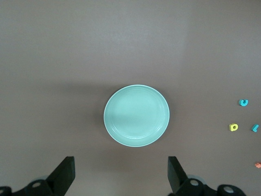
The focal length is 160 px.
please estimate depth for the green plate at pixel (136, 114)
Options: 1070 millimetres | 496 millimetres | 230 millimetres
496 millimetres

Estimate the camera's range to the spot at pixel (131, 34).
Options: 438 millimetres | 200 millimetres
438 millimetres

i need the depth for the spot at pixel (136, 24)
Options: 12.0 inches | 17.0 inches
17.0 inches

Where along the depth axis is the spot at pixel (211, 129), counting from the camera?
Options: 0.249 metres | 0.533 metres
0.533 metres

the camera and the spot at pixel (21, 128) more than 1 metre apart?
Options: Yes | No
No

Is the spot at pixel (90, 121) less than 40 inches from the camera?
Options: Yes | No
Yes

